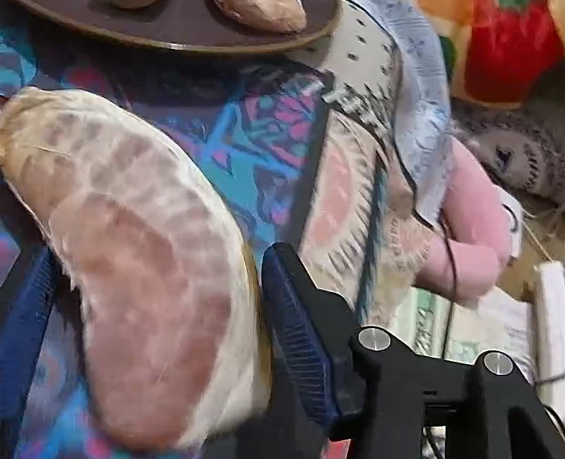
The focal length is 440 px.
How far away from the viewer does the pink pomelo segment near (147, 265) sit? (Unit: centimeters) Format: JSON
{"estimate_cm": 10.4}
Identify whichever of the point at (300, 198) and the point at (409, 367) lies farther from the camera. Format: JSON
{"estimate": "point at (300, 198)"}
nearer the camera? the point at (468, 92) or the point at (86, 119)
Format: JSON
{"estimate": "point at (86, 119)"}
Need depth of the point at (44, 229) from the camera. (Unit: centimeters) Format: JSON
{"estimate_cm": 10.4}
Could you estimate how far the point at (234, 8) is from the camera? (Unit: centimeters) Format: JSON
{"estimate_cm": 19.3}
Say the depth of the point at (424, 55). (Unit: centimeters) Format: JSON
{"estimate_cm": 37.5}
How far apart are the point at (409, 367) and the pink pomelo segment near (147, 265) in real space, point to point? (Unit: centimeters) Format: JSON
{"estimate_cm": 6.4}
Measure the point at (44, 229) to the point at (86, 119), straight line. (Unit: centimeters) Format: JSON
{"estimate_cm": 3.3}
